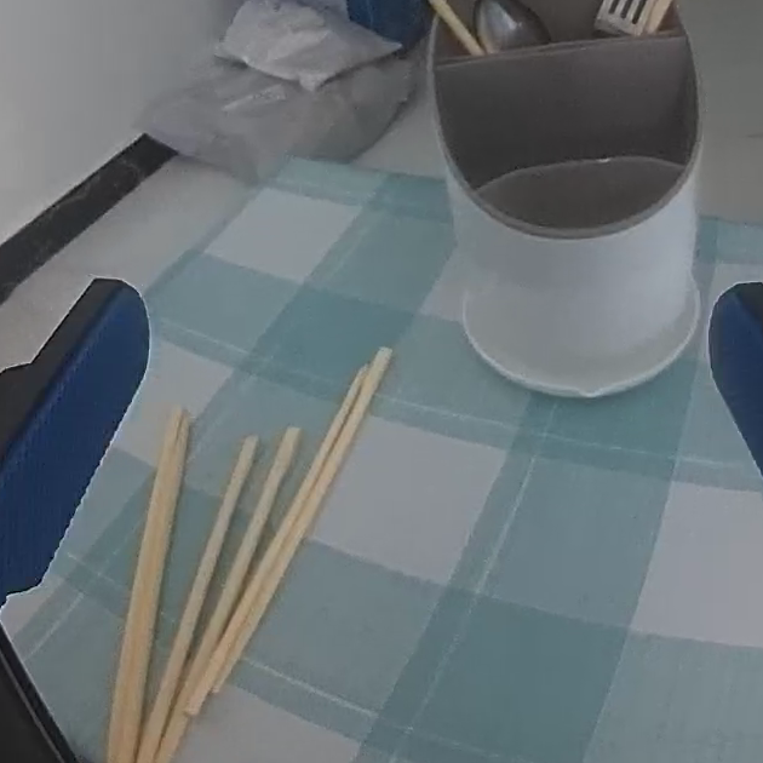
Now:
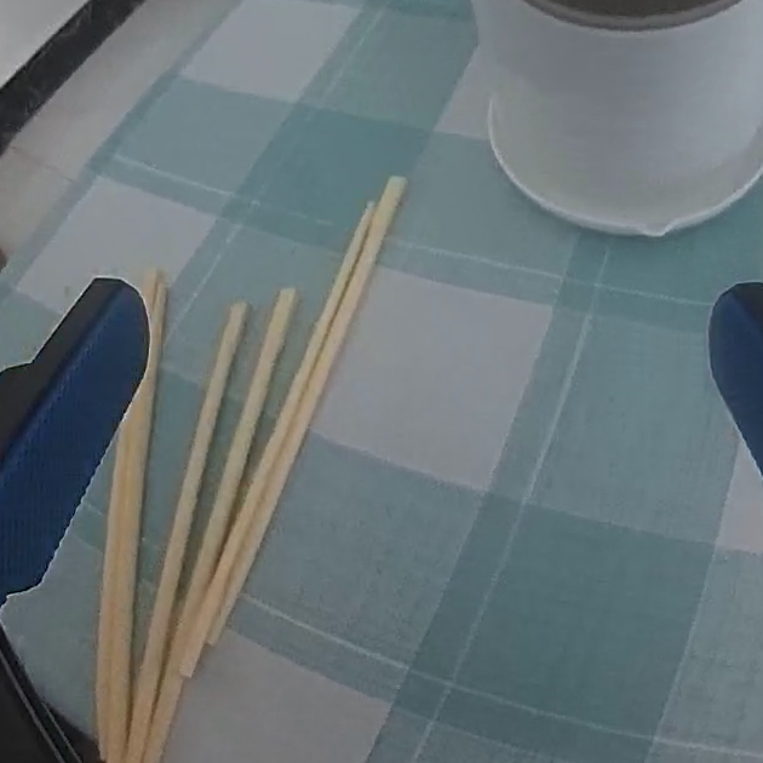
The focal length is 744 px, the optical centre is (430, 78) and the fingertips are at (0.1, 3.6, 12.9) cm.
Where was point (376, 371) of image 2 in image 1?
[362, 495]
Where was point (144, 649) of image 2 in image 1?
[156, 695]
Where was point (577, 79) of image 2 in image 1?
[531, 275]
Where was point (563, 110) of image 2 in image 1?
[521, 299]
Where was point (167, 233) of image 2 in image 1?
[191, 378]
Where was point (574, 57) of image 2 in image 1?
[528, 258]
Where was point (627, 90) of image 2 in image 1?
[570, 283]
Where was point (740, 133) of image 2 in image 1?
[663, 317]
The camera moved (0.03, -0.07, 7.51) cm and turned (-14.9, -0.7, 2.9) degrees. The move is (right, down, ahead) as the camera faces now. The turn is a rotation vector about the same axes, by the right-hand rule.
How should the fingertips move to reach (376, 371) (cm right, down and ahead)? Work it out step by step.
Match in image 1: (362, 495)
Lens distortion: too large to triangulate
Estimated depth ~ 23.8 cm
Right of the camera ~ -1.8 cm
Down from the camera ~ 9.9 cm
Offset = (right, down, depth) - fingertips = (-1.8, 9.9, 23.8) - (0.1, 3.6, 12.9) = (-1.9, 6.3, 10.9) cm
Would closing now pinch that exact spot? no
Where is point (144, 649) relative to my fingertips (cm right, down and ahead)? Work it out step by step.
Match in image 1: (156, 695)
Lens distortion: too large to triangulate
Estimated depth ~ 16.6 cm
Right of the camera ~ -8.8 cm
Down from the camera ~ 17.6 cm
Offset = (right, down, depth) - fingertips = (-8.8, 17.6, 16.6) - (0.1, 3.6, 12.9) = (-8.9, 14.0, 3.7) cm
Would closing now pinch that exact spot? no
